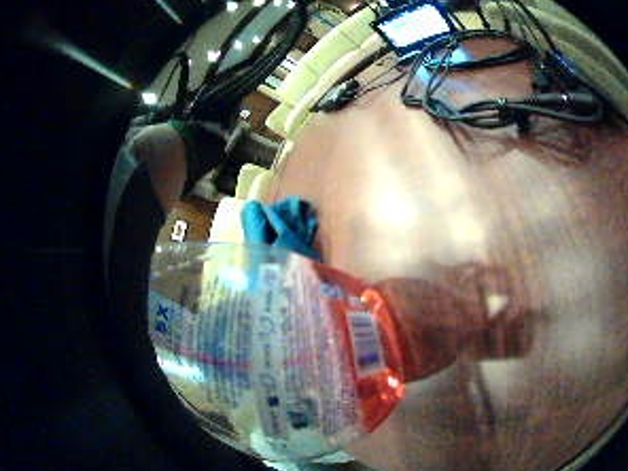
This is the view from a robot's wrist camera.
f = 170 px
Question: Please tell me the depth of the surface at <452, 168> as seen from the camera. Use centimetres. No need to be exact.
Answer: Approx. 9 centimetres.

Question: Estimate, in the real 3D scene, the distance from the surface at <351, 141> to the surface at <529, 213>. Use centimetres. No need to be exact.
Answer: Approx. 23 centimetres.

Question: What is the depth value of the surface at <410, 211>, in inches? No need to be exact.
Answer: Approx. 4 inches.

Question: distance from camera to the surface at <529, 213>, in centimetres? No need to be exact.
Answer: Approx. 4 centimetres.

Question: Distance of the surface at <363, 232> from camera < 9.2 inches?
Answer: Yes.

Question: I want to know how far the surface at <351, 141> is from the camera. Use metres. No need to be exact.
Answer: Approx. 0.22 metres.

